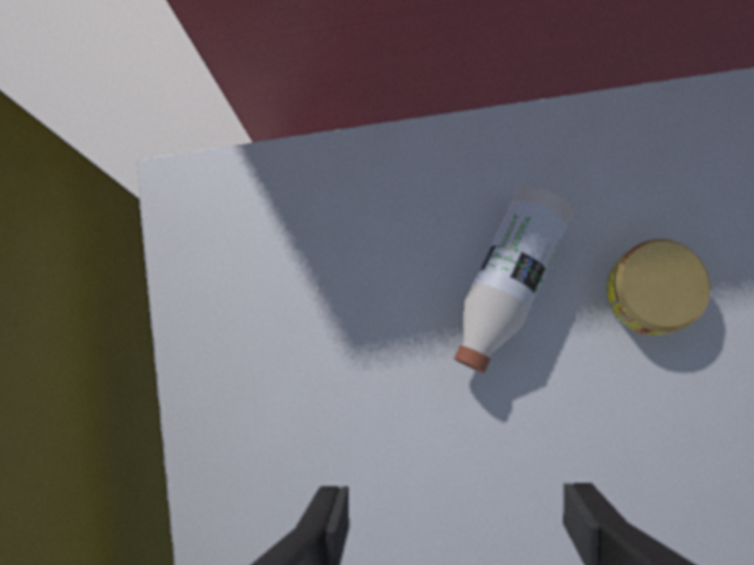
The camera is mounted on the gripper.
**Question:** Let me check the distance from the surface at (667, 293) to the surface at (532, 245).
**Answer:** 13 cm.

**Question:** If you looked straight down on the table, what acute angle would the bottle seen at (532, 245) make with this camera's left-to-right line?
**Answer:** 64°.

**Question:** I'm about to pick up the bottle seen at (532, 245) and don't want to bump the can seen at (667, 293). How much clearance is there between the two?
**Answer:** 6 cm.

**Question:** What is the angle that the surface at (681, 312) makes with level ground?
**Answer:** 1°.

